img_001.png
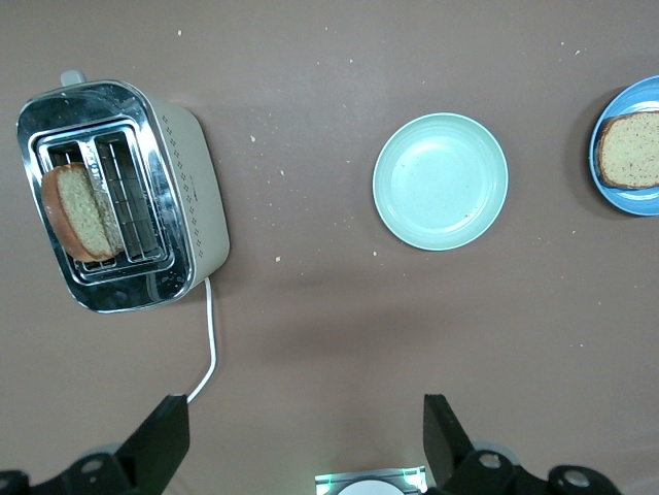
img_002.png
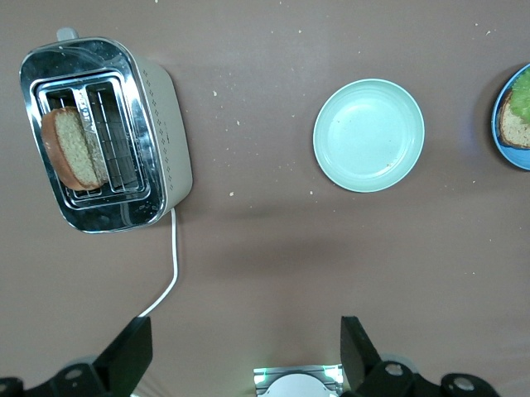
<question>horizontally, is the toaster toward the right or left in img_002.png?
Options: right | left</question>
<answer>left</answer>
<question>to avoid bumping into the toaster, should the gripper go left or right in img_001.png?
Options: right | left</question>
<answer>right</answer>
